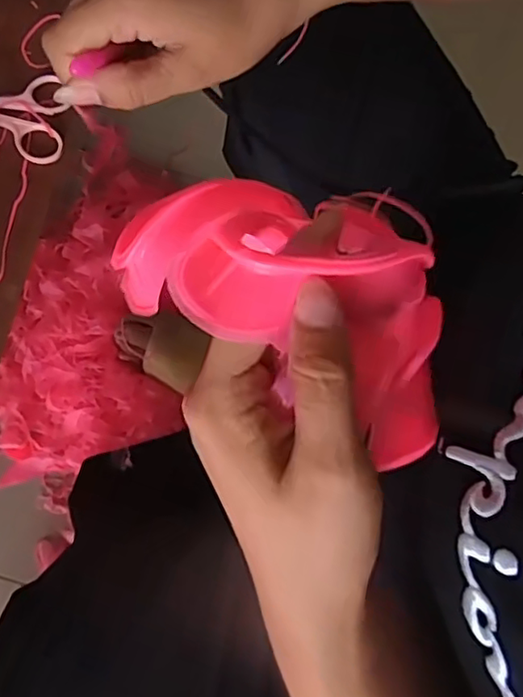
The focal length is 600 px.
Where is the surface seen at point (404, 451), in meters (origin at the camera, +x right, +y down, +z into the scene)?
(0.053, 0.036, 0.263)

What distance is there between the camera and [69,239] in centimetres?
78.9

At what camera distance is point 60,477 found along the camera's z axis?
837mm

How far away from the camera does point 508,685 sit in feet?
0.83

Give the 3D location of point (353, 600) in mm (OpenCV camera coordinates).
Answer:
(26, 79, 228)

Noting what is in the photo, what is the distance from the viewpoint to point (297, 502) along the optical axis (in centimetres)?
21.2

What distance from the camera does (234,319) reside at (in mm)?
210

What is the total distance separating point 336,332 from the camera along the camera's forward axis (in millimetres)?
208

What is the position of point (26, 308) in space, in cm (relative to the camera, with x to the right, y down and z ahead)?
(-33.5, -5.9, 80.3)

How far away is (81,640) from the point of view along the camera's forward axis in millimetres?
558

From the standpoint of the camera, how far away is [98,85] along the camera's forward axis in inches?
9.50

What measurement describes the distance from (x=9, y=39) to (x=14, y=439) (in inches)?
21.91

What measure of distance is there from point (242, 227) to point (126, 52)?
98 mm

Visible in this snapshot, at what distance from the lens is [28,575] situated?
854mm

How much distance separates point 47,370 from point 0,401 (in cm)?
7.7

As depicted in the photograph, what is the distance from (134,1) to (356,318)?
0.16m

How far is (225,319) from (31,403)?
66.7 cm

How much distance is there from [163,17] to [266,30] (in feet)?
0.17
